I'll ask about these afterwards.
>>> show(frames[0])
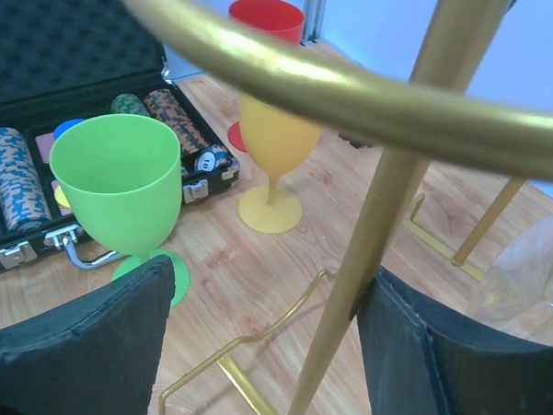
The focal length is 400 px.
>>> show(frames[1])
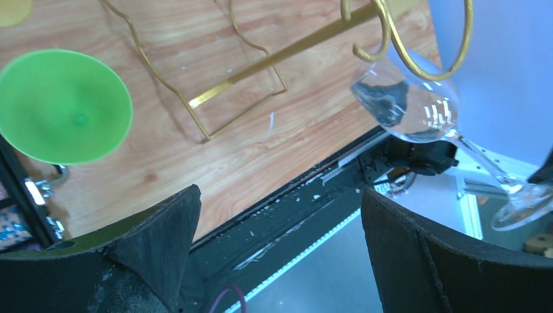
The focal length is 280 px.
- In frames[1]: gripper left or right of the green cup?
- Right
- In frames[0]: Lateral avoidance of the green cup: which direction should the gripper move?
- Right
